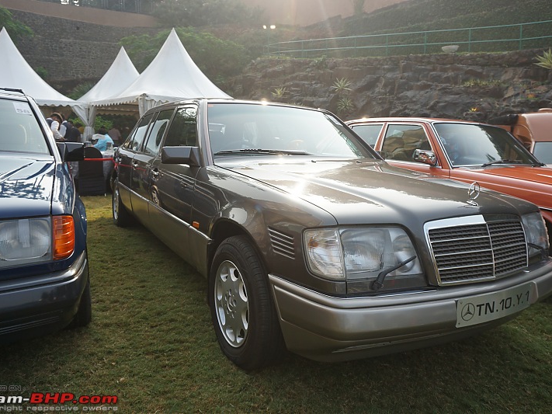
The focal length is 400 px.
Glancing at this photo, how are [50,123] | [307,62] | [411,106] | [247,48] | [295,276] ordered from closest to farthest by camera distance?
1. [295,276]
2. [50,123]
3. [411,106]
4. [307,62]
5. [247,48]

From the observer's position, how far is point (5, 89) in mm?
3573

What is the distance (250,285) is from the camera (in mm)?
2116

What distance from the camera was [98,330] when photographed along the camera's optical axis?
2.75 meters

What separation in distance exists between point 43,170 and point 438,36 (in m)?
23.2

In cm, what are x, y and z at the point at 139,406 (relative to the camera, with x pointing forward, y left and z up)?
(204, 68, -100)

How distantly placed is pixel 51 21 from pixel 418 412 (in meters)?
43.0

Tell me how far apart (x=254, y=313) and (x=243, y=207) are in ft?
1.93

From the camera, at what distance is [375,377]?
2.30 metres

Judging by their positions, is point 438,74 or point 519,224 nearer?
point 519,224

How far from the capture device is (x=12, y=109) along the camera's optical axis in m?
3.29

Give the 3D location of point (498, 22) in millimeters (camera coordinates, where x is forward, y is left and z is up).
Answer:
(22019, -12247, 10112)

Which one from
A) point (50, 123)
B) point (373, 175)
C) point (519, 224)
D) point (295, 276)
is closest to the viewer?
point (295, 276)

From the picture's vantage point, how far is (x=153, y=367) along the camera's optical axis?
2.36 m

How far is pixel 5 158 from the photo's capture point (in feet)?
9.08

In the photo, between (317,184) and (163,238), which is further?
(163,238)

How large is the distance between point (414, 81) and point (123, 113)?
43.7ft

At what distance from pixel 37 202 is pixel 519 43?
2086cm

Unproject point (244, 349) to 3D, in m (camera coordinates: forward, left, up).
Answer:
(2.21, 0.17, -0.78)

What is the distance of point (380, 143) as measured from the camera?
17.0 ft

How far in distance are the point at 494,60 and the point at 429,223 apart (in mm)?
18465

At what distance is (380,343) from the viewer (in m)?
1.78

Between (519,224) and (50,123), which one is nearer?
(519,224)
